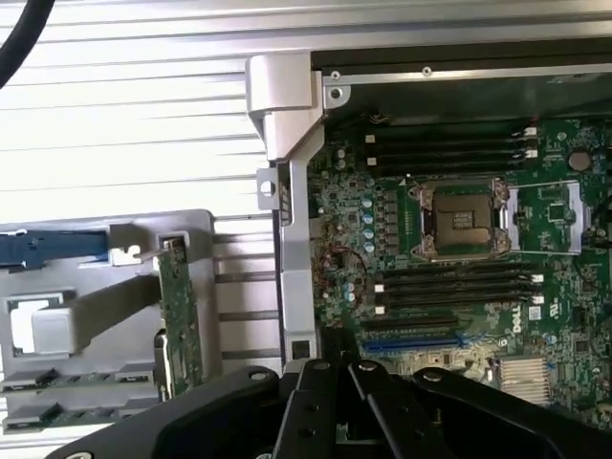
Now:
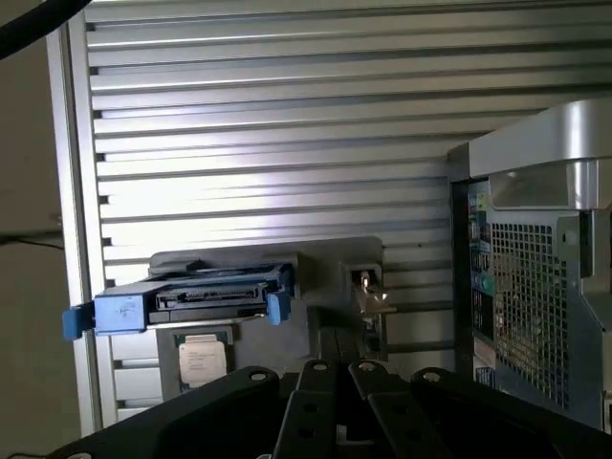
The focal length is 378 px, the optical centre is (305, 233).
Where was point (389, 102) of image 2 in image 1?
[217, 80]
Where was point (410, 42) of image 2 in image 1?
[237, 23]
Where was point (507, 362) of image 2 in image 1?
hidden
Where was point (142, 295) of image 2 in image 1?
out of view
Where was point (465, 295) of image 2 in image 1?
hidden
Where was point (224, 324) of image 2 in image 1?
[57, 290]
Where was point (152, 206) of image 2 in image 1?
out of view
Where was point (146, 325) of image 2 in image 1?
out of view
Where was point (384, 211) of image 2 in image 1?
[214, 185]
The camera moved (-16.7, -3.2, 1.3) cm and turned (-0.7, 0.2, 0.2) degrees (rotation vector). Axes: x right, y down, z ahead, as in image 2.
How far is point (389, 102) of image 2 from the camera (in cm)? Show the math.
Same point in image 1: (217, 80)
Lens distortion: small
Corrected for the turn = (217, 80) rotated by (0.7, -0.2, -0.2) degrees = (215, 75)
Shift in x = 215 - 389 = -174 px
Pixels from centre = 215 - 305 = -90 px
Depth = (focal length * move right - pixels from centre * move ahead) / shift = (378 * (-16.7) - (-90) * 1.3) / (-174) = (-6312.6 - (-117)) / (-174) = -6195.6 / (-174) = 35.6 cm
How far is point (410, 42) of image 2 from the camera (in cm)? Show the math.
Same point in image 1: (237, 23)
Lens distortion: small
Corrected for the turn = (237, 23) rotated by (0.7, -0.2, -0.2) degrees = (234, 17)
Shift in x = 234 - 410 = -176 px
Pixels from centre = 234 - 305 = -71 px
Depth = (focal length * move right - pixels from centre * move ahead) / shift = (378 * (-16.7) - (-71) * 1.3) / (-176) = (-6312.6 - (-92.3)) / (-176) = -6220.3 / (-176) = 35.3 cm
